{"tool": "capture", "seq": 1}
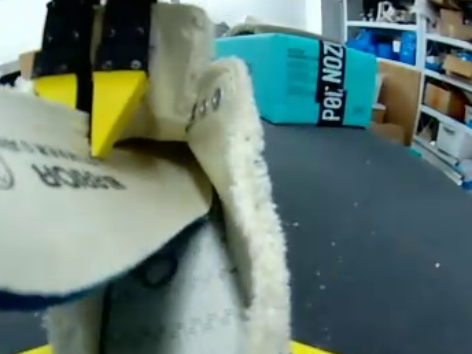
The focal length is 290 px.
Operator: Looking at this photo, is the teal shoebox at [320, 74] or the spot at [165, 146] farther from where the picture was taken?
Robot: The teal shoebox at [320, 74]
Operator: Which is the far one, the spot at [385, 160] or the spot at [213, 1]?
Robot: The spot at [213, 1]
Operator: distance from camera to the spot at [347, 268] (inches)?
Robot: ~6.2 inches
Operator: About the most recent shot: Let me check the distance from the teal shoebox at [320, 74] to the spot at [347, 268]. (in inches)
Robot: ~14.4 inches
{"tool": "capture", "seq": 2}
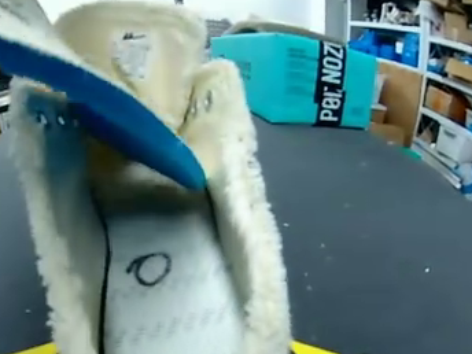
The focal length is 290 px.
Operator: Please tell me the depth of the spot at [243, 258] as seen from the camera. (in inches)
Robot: ~3.6 inches
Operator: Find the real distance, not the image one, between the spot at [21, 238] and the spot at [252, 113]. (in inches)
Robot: ~16.9 inches
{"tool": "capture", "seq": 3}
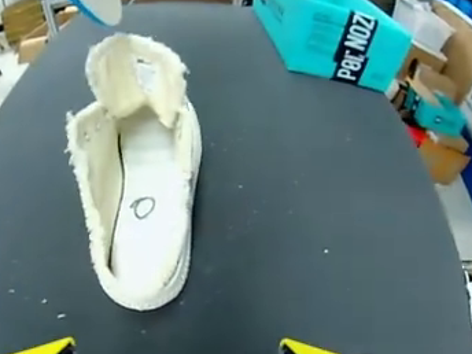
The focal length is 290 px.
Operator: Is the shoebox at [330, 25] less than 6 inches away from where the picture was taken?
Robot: No
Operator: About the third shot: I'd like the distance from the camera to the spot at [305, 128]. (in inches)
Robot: ~15.2 inches
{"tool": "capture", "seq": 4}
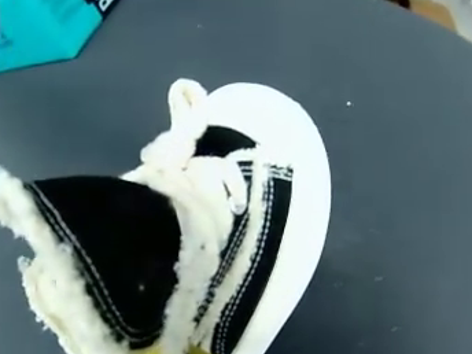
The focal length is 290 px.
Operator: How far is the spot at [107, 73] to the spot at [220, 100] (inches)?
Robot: ~6.0 inches
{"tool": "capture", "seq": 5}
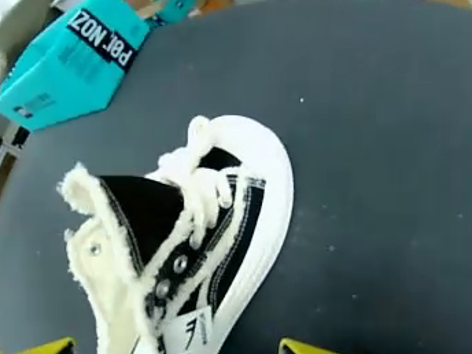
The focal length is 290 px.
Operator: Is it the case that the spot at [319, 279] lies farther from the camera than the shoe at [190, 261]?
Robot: Yes
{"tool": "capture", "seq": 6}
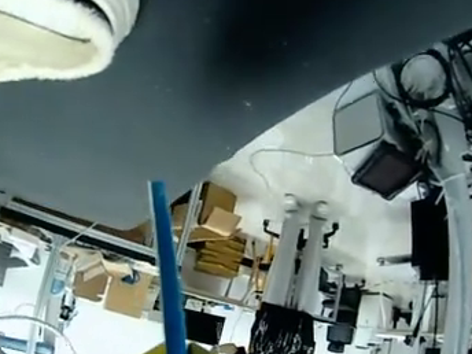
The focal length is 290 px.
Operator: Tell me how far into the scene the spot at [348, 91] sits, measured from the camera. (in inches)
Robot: ~39.1 inches
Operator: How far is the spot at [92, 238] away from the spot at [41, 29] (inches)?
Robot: ~50.1 inches
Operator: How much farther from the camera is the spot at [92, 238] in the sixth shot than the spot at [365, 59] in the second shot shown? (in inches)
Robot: 30.0 inches
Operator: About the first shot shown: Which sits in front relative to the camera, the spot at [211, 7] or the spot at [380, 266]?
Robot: The spot at [380, 266]
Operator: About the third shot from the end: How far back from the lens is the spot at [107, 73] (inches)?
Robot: ~11.7 inches
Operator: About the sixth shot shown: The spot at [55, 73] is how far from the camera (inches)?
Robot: ~5.7 inches
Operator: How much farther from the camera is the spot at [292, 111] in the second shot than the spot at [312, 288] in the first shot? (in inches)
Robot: 12.5 inches
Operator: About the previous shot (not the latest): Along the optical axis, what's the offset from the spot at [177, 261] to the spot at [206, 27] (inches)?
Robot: ~11.0 inches
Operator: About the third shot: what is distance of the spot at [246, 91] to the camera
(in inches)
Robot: ~16.5 inches
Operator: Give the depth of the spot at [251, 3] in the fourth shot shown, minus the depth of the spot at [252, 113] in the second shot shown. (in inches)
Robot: -7.6 inches
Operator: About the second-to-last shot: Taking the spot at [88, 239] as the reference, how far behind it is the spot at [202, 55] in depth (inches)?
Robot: ~8.5 inches
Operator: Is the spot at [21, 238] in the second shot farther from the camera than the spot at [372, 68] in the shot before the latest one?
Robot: No
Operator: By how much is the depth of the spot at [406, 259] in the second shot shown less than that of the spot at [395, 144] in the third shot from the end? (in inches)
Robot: 1.9 inches
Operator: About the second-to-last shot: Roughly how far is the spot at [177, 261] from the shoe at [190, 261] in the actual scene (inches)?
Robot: ~0.4 inches
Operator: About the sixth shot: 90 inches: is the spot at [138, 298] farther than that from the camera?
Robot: No
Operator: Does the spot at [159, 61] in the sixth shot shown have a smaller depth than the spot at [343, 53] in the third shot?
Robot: Yes
